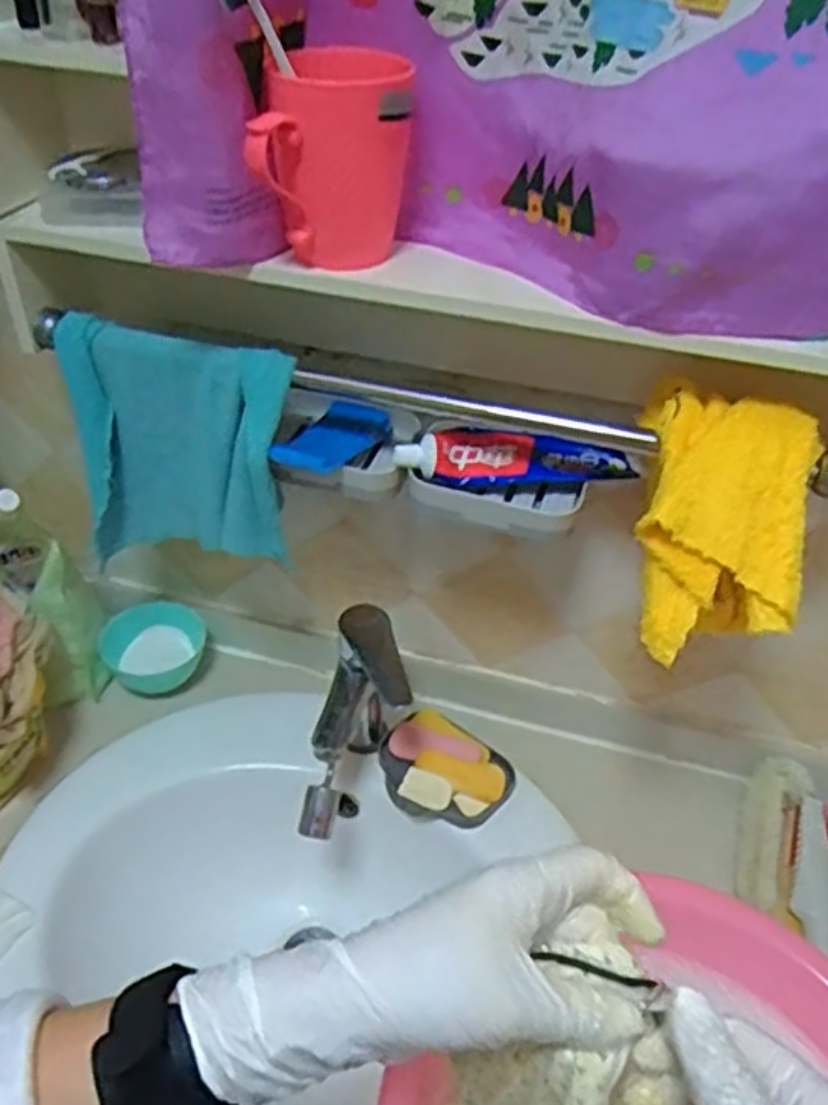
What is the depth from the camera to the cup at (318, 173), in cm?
51.4
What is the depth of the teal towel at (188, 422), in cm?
66.5
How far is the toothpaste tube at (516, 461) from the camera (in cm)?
62.6
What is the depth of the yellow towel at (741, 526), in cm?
54.0
